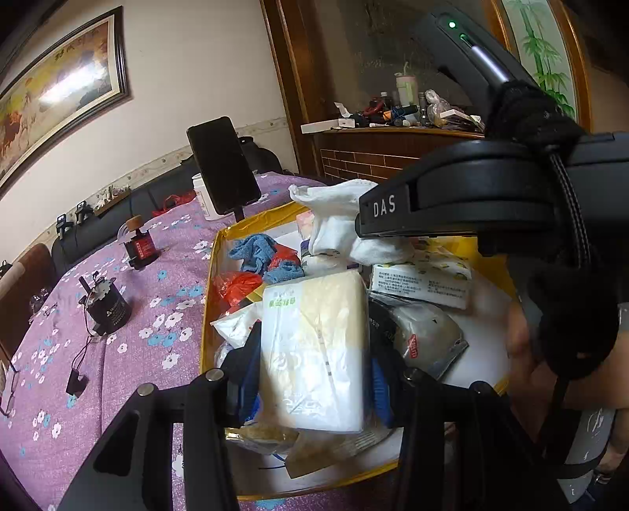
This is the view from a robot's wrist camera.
**Question:** Can you tell how far the tissue pack at x=315, y=346 is from the camera? Tell me briefly.
**Answer:** Roughly 3.8 inches from the viewpoint.

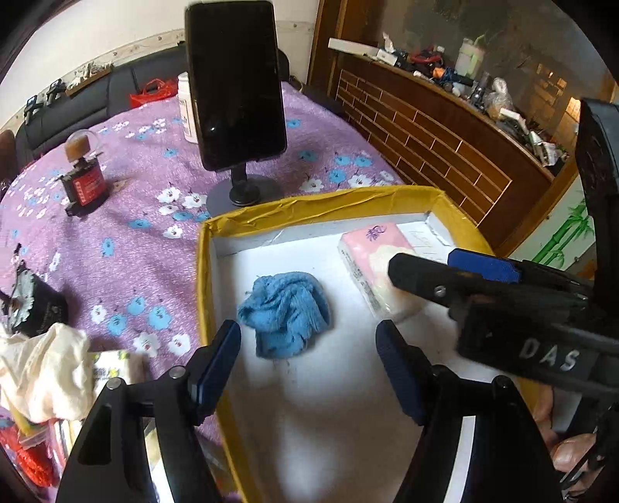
**Question:** Can you tell how far the crumpled blue cloth at x=284, y=311 is from the camera? Tell me briefly.
**Answer:** Roughly 5.4 inches from the viewpoint.

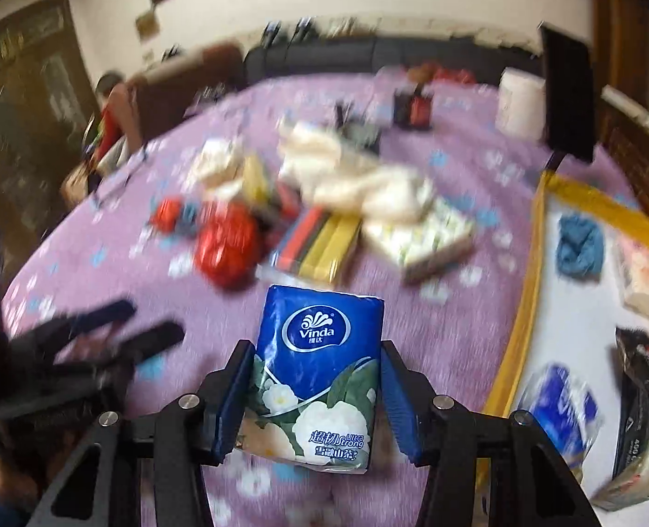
**Question:** Can you tell how far the tissue pack at x=317, y=369 is from the camera? Tell me briefly.
**Answer:** Roughly 4.1 inches from the viewpoint.

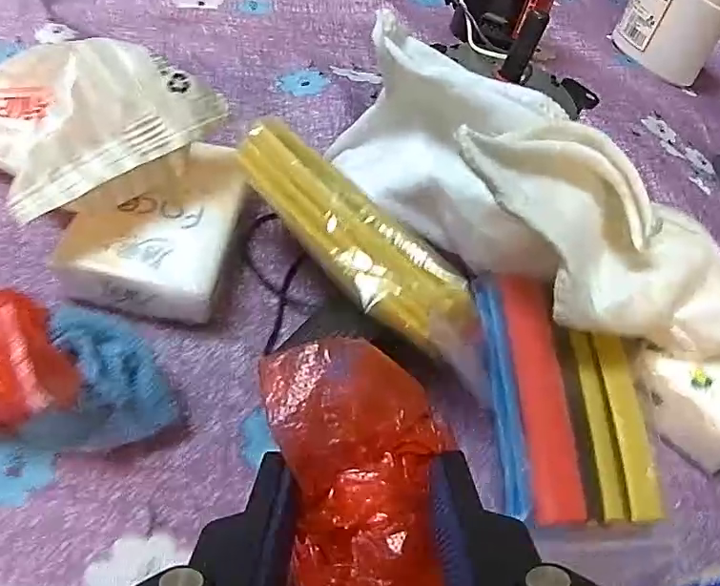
**Question:** Can you tell how far the crumpled red plastic bag at x=362, y=495 is from the camera? Tell me briefly.
**Answer:** Roughly 4.2 inches from the viewpoint.

